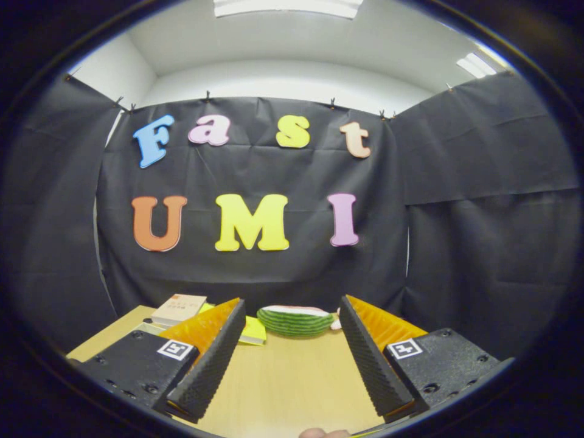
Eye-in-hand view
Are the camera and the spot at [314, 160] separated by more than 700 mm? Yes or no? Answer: yes
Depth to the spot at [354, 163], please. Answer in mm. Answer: It's about 1011 mm away.
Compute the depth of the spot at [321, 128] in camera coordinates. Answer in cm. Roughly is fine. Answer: That's 100 cm.
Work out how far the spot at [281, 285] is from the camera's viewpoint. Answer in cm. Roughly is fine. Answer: Roughly 88 cm.
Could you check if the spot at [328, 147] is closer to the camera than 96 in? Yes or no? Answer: yes
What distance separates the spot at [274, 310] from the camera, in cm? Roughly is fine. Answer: Around 66 cm.
